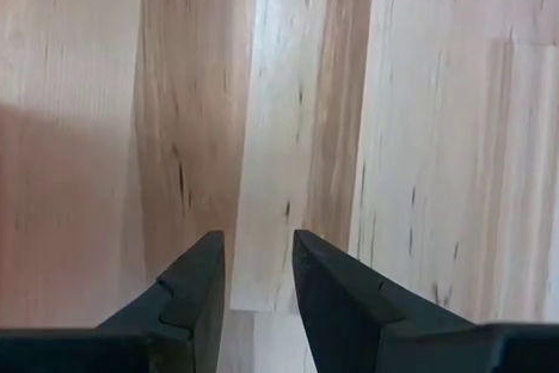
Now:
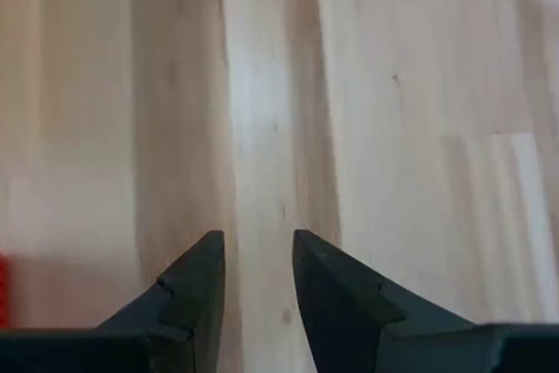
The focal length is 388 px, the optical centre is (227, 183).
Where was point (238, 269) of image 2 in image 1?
[242, 152]
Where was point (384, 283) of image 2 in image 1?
on the gripper
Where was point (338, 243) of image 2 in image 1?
[356, 139]
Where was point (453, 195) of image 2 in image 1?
[489, 106]
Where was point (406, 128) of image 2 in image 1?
[455, 23]
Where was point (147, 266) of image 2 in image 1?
[143, 137]
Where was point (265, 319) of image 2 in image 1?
[264, 209]
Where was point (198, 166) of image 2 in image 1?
[214, 31]
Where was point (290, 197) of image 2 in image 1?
[312, 82]
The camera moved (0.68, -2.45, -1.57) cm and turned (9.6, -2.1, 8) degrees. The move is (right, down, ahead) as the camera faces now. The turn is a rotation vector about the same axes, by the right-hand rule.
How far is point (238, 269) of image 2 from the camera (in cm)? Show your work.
Same point in image 1: (242, 152)
Lens distortion: small
With the camera's turn undone = (242, 152) rotated by (-9.6, 2.1, -8) degrees = (256, 214)
Shift in y = 214 - 269 = -55 px
Pixels from centre = 214 - 183 = 31 px
Depth = (focal length × move down - pixels from centre × move ahead) / shift = (388 × (-2.45) - 31 × (-1.57)) / (-55) = (-950.6 - (-48.67)) / (-55) = -901.93 / (-55) = 16.4 cm
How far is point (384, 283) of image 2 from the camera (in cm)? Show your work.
Same point in image 1: it moves with the camera, so can't triangulate
Depth by eye ≈ 7.3 cm
